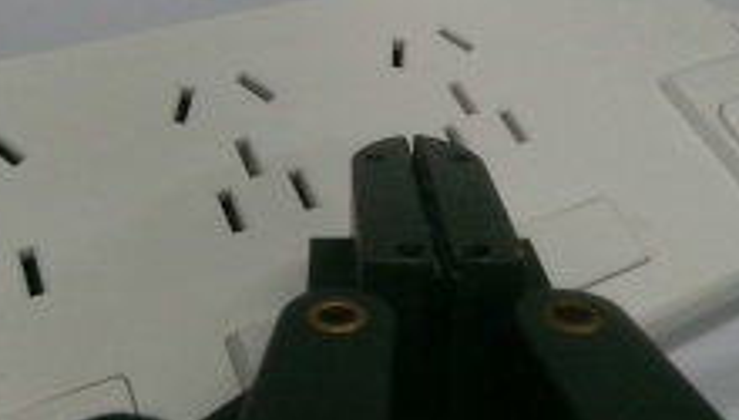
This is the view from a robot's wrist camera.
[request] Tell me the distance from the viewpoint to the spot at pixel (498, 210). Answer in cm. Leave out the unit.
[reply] 8.7
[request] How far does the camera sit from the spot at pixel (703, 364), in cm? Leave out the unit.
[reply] 15.0
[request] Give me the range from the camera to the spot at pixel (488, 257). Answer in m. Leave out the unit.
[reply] 0.078
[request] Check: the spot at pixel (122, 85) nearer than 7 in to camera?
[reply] Yes
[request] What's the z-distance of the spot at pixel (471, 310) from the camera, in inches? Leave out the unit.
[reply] 3.1
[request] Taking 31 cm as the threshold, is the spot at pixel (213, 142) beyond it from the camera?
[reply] No
